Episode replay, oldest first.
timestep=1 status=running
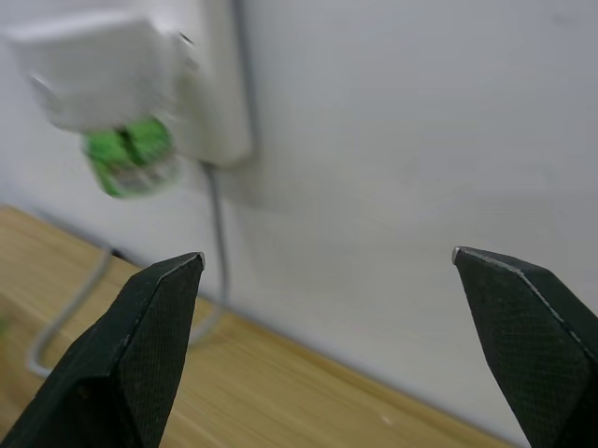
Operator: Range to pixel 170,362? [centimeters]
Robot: It's roughly 7.7 centimetres from the lens.
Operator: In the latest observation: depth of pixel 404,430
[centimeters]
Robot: Close to 26.2 centimetres.
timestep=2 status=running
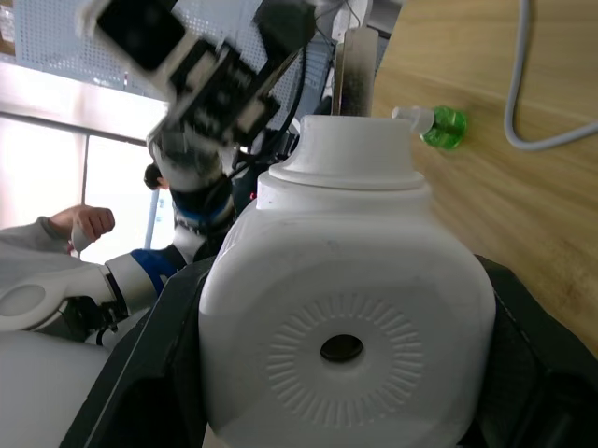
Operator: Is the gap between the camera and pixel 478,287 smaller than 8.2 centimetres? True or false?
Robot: True.
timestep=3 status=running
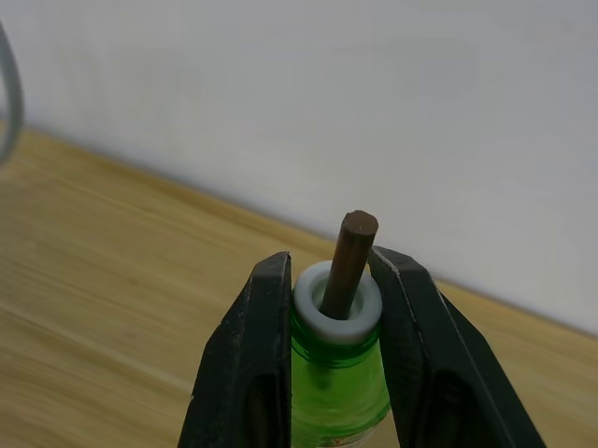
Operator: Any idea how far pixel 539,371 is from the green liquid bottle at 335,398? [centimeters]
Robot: About 16.0 centimetres apart.
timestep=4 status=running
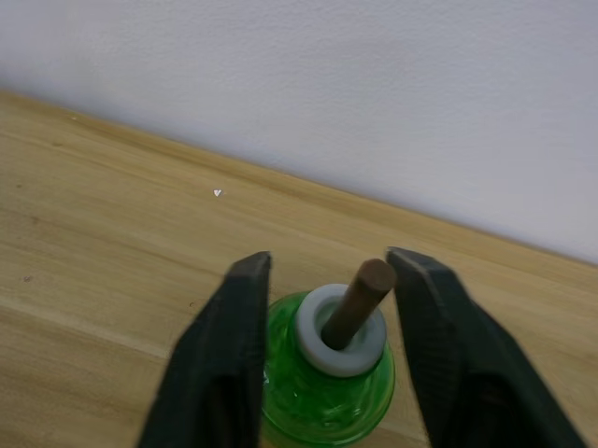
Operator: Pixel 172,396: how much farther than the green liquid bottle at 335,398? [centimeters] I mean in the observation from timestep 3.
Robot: It's 6.9 centimetres deeper.
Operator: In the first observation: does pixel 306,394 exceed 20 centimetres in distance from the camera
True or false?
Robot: True.
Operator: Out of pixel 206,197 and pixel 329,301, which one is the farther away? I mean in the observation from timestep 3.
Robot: It would be pixel 206,197.
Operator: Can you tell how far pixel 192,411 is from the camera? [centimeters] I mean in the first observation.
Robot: Maybe 28.0 centimetres.
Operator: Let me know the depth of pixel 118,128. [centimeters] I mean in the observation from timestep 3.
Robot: Its depth is about 23.4 centimetres.
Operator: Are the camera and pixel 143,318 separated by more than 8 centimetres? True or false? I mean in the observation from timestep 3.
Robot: True.
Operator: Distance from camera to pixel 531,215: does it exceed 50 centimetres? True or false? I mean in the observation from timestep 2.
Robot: False.
